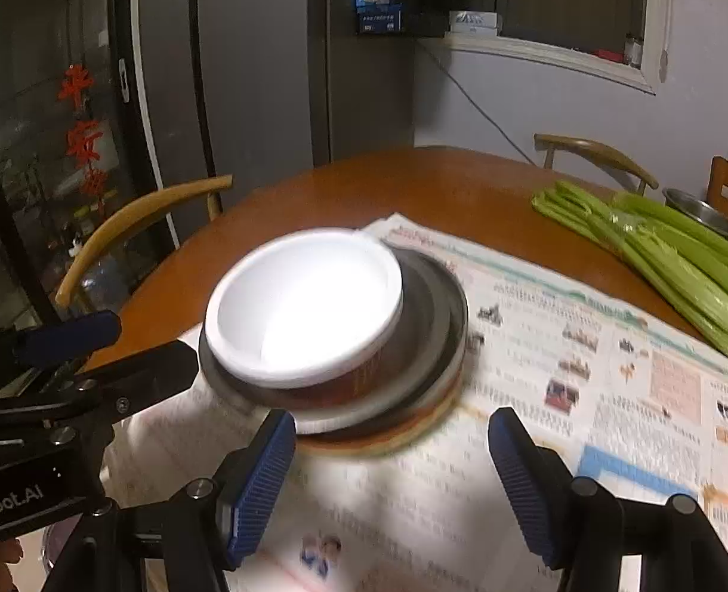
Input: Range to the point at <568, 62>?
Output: Close to 95.7 centimeters.
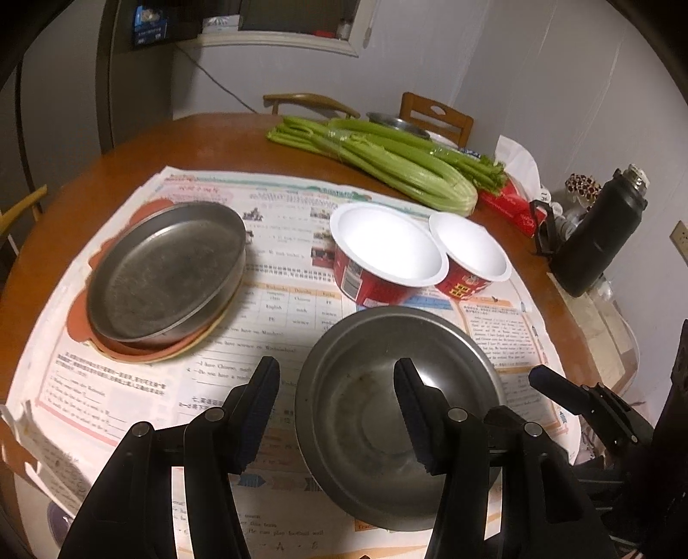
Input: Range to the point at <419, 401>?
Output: Close to 8.5 centimeters.
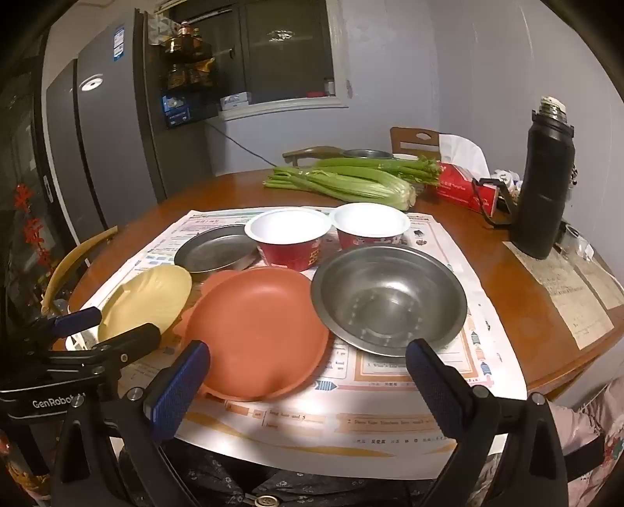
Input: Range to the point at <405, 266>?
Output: Close to 25.2 centimeters.
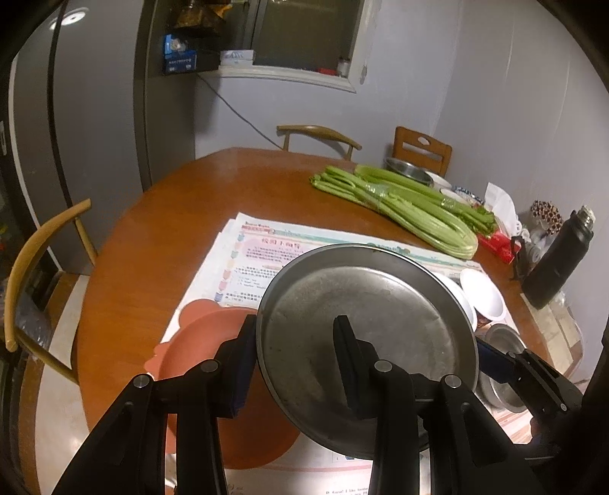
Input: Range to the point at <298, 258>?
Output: Close to 14.3 centimeters.
